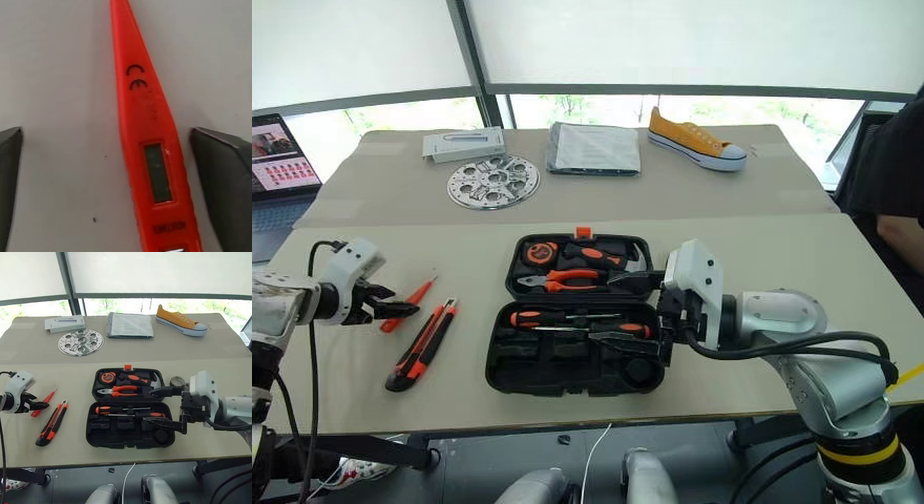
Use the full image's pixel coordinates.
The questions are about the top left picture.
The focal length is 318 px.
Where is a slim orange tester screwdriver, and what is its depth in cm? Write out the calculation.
Location: (151, 161)
Edges: (120, 133), (173, 122)
Size in pixels = √((173 - 120)² + (133 - 122)²) = 54 px
Real size ≈ 1.6 cm
Distance from the camera = focal length · real size / size in pixels = 318 · 1.6 / 54 = 9.4 cm
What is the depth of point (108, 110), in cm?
10.2
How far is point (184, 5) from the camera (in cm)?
10.4
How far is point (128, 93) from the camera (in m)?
0.097
